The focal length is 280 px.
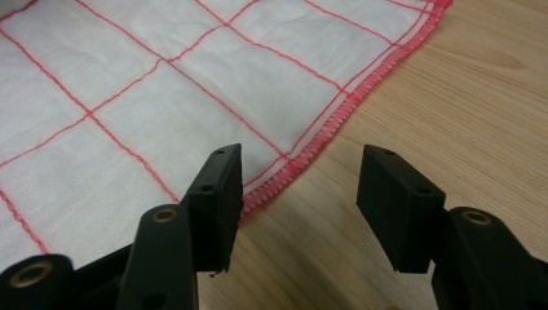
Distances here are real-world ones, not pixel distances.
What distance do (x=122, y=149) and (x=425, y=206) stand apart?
12.5 cm

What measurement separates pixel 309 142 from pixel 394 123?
0.043m

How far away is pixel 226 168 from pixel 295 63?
9.3 centimetres

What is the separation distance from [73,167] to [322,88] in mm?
124

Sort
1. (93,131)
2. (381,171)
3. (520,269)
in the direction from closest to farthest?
(520,269) → (381,171) → (93,131)

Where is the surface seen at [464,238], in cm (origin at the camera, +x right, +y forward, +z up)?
(4.0, 5.9, -1.8)

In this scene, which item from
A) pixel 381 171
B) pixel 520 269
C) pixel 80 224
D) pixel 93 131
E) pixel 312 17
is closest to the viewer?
pixel 520 269

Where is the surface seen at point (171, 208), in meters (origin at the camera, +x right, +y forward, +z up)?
(-0.025, 0.069, -0.013)

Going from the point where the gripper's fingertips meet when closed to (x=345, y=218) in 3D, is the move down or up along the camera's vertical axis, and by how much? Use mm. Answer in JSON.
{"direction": "down", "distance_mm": 19}

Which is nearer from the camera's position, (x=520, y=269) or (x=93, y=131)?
(x=520, y=269)

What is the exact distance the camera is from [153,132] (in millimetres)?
134

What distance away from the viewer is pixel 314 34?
0.535ft

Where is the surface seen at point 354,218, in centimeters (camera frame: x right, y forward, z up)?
(3.3, 11.4, -2.6)

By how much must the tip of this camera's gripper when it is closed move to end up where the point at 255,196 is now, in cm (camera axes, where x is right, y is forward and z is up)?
(-1.7, 0.6, -1.1)

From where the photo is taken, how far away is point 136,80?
14.9 cm

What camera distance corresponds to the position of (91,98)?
144 millimetres

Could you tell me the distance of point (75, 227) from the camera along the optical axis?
11.3 centimetres

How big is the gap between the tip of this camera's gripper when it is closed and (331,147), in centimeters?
2.6

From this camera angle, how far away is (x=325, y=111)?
0.452 feet

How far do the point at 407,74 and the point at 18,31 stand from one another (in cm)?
22.7

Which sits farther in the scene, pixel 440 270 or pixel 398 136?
pixel 398 136

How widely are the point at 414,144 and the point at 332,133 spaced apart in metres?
0.037

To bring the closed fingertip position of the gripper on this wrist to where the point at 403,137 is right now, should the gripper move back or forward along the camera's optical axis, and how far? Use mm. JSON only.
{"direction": "forward", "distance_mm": 18}

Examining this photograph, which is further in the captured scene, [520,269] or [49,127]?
[49,127]

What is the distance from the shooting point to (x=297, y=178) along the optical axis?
12.2cm

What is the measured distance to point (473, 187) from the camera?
0.119 metres

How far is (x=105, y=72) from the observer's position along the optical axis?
152 millimetres
